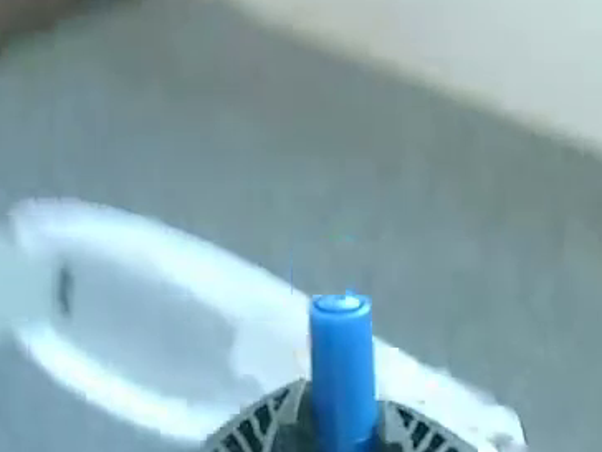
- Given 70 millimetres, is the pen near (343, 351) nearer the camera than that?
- No
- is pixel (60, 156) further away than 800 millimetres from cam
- No
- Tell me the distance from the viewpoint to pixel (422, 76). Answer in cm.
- It's about 60.4 centimetres away.
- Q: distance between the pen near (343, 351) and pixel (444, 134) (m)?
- Straight line: 0.446 metres.
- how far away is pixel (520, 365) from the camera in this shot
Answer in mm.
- The camera is 386 millimetres from pixel (520, 365).
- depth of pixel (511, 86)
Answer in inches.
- 21.4 inches, roughly.
